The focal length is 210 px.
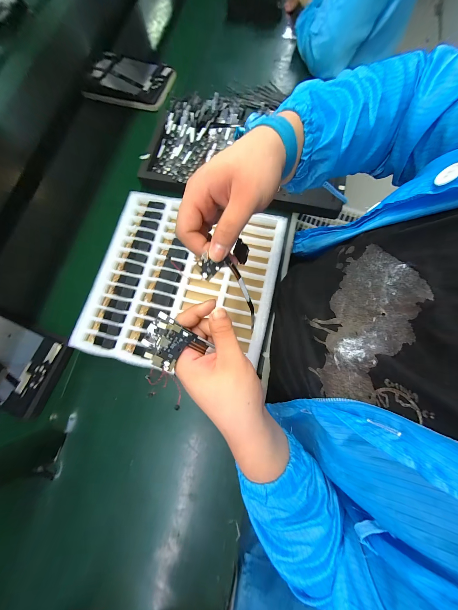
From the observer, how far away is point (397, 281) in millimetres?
203

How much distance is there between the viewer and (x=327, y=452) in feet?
0.756

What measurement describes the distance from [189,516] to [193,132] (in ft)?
2.673

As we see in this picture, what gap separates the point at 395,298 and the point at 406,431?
0.114 m

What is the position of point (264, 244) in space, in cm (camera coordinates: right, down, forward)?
(7.2, -12.4, 42.3)

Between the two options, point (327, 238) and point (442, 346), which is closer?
point (442, 346)

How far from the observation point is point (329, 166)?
0.233 metres

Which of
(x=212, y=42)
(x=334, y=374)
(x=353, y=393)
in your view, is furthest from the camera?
(x=212, y=42)

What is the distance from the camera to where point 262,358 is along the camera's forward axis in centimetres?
41.3

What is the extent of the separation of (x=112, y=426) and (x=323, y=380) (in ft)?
1.290

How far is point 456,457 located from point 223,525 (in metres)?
0.392

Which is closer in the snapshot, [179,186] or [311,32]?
[179,186]

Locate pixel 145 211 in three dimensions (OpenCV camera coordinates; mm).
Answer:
(-181, -202, 448)

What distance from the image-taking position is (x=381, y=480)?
0.171 metres

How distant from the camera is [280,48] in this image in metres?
0.680

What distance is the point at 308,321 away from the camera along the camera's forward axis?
11.76 inches

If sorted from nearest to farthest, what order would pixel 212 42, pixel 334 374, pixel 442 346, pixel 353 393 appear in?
pixel 442 346 < pixel 353 393 < pixel 334 374 < pixel 212 42

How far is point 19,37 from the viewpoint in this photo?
784 mm

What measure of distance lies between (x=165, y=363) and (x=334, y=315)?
0.697ft

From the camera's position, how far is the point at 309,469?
0.741 ft

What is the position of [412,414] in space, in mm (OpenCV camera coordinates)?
(143, 85, 161)

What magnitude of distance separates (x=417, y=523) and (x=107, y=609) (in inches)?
19.70

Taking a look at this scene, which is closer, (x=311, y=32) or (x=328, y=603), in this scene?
(x=328, y=603)
